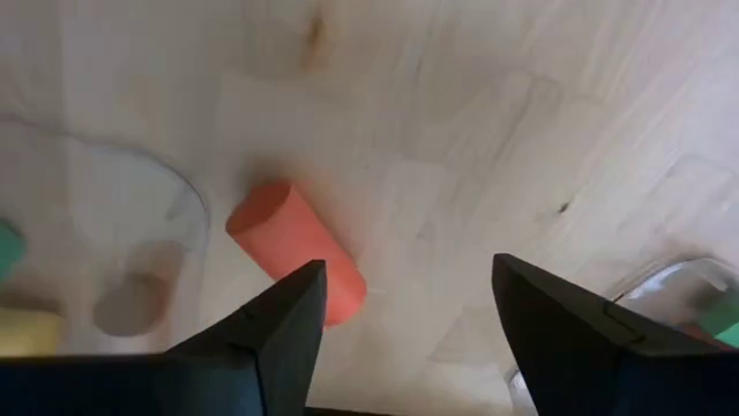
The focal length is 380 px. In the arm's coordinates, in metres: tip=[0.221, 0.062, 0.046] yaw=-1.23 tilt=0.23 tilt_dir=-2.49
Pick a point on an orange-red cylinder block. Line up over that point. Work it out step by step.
Orange-red cylinder block: at (296, 252)
Spot straight below the gripper: (389, 180)
Gap right in the picture ≈ -0.038 m
Gap up in the picture ≈ -0.017 m
Picture right, in the arm's axes = (cos(yaw), sin(yaw)) = (cos(-1.23), sin(-1.23)) = (0.334, -0.942)
Picture up, in the arm's axes = (-sin(yaw), cos(yaw)) = (0.942, 0.334)
Move = gap right × picture right + gap up × picture up = -0.038 × (0.334, -0.942) + (-0.017) × (0.942, 0.334) = (-0.029, 0.030) m
Target = tip + move = (0.221, 0.062) + (-0.029, 0.030) = (0.192, 0.092) m
Distance to move = √((-0.029)² + 0.030²) = 0.042 m
Lined up before the move (within 0.02 m)? 0.042 ≥ 0.02, so no
